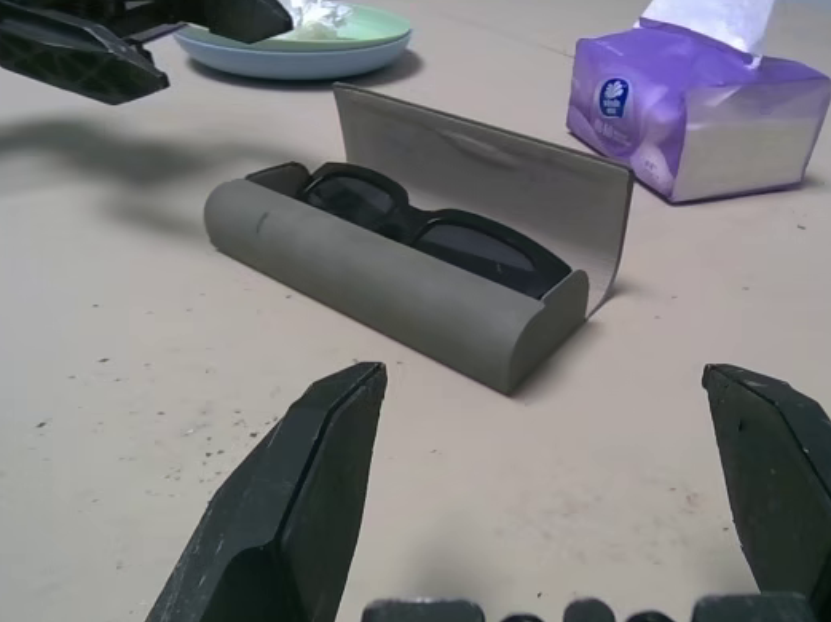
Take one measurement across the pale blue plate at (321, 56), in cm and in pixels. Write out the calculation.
Actual size ≈ 15.9 cm
Edges: (188, 55), (399, 57)
Size in the image = √((399 - 188)² + (57 - 55)²) = 211 px
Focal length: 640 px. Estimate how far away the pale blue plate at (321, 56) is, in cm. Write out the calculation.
Depth = focal length · actual size / size in the image = 640 · 15.9 / 211 = 48.2 cm
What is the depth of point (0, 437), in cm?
18.0
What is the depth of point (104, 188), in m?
0.32
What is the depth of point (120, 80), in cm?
24.3
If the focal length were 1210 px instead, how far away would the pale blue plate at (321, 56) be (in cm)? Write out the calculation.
Depth = focal length · actual size / size in the image = 1210 · 15.9 / 211 = 91.2 cm
